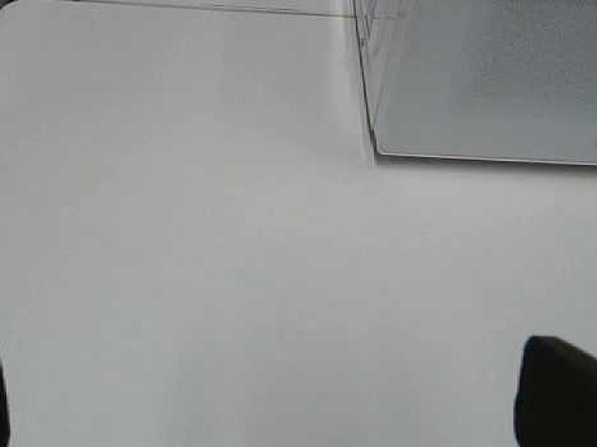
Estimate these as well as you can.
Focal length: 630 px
Give me the range from the camera to the spot at pixel column 507, row 93. Report lengths in cm. Just the number.
48.2
Give me the range from the camera to the spot at pixel column 569, row 372. Report lengths in cm. Just the number.
10.7
Give me the range from the camera to the spot at pixel column 441, row 129. Report lengths in cm. Just the number.
50.5
Give me the range from the camera to the spot at pixel column 475, row 351. Report lengths in cm. Just the number.
41.9
Give me the range from the camera to the spot at pixel column 19, row 303. Report lengths in cm. Just the number.
41.9
Give me the range from the camera to the spot at pixel column 524, row 192. Report lengths in cm. Just the number.
51.8
Distance of the spot at pixel column 427, row 92 from the lens (cm)? Just the number.
47.5
The spot at pixel column 475, row 351 is how far from the spot at pixel column 441, row 129 (cm)? Just the number.
17.8
